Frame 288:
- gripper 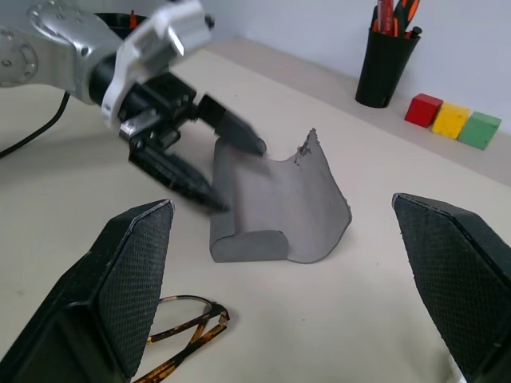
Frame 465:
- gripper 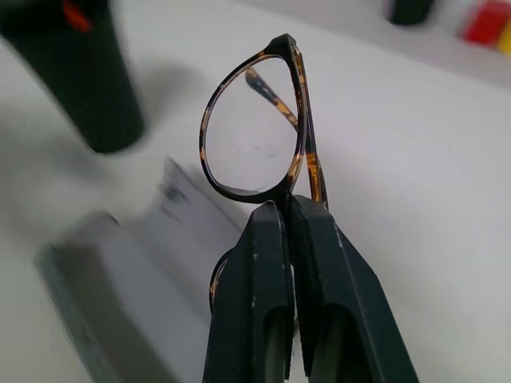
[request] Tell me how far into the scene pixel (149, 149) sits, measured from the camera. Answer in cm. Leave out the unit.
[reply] 28.5
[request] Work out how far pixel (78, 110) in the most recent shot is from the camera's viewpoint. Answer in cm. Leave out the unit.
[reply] 24.1
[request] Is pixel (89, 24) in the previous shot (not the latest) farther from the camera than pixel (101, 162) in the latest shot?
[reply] Nope.
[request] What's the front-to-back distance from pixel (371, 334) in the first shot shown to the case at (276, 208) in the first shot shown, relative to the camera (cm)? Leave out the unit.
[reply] 9.1
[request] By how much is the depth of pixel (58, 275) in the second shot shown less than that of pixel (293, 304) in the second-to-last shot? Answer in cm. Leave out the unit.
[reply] 2.9
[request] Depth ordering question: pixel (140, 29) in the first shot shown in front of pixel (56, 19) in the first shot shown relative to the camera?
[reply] Yep.
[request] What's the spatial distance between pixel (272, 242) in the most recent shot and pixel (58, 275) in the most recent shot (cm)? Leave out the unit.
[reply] 16.6
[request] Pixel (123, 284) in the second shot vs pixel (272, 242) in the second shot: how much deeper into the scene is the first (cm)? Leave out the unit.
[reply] 13.8
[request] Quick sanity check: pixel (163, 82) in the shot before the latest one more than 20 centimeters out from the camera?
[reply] Yep.
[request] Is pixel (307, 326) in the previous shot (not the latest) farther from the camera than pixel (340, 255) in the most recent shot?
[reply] Yep.
